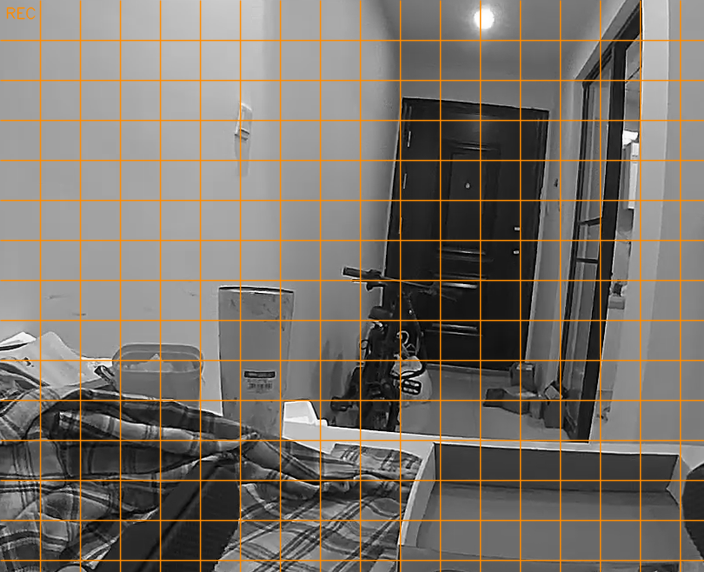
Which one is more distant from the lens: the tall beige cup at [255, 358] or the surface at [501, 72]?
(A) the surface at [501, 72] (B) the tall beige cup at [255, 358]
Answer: (A)
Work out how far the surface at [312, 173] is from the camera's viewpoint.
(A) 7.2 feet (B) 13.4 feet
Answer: (A)
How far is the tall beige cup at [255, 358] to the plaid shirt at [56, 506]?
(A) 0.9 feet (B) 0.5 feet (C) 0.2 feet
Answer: (A)
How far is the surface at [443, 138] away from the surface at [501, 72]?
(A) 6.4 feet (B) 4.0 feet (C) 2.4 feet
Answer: (C)
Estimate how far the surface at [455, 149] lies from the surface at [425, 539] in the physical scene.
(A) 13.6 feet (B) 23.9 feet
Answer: (A)
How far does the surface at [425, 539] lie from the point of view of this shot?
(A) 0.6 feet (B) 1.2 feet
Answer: (B)
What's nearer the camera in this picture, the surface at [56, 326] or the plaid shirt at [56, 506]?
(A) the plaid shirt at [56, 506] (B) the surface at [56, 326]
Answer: (A)
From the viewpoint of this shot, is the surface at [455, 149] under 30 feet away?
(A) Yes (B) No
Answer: (A)
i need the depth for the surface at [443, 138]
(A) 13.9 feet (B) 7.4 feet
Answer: (A)
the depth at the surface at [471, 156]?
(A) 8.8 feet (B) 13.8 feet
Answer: (B)
